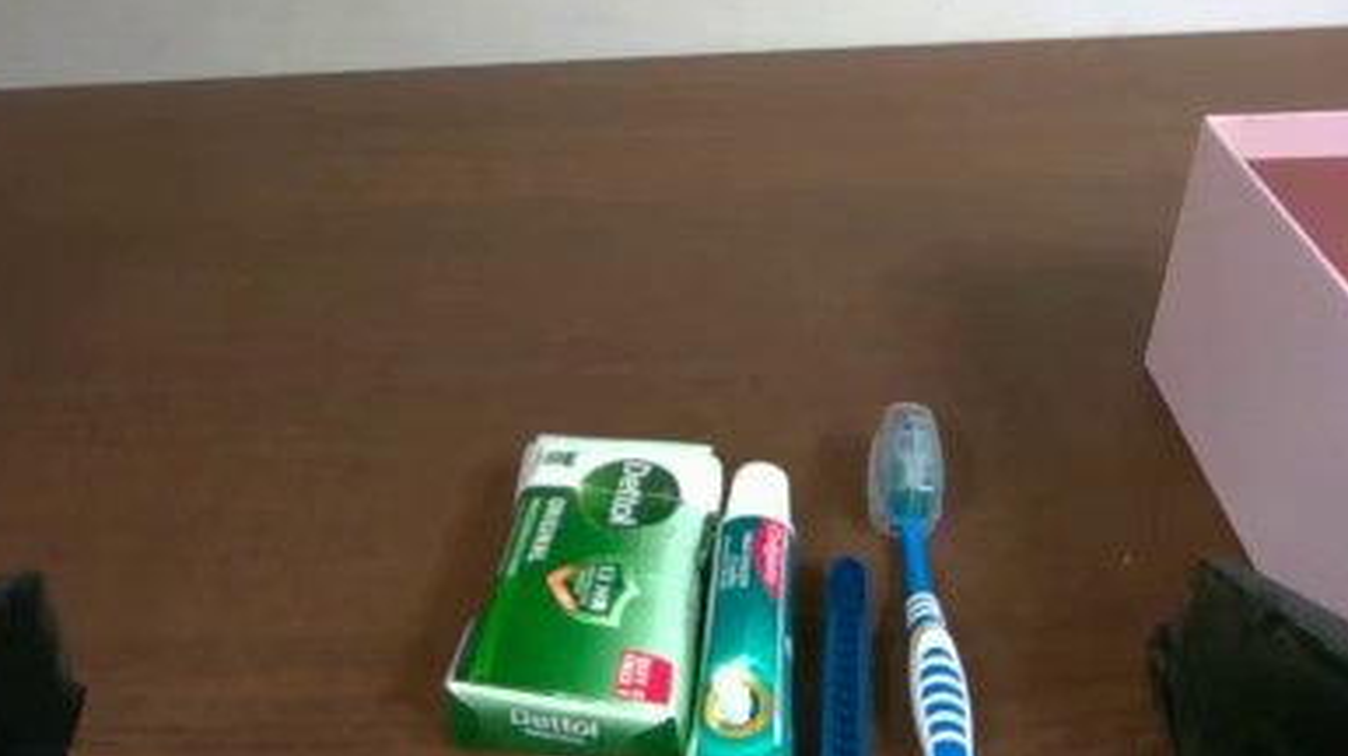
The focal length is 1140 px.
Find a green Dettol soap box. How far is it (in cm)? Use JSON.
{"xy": [572, 663], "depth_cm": 26.4}
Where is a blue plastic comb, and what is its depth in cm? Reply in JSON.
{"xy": [845, 743], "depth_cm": 26.5}
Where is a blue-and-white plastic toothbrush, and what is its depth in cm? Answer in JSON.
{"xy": [908, 449], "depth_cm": 32.5}
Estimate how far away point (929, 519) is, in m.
0.320
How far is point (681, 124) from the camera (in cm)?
56.4
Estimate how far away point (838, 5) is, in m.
0.617
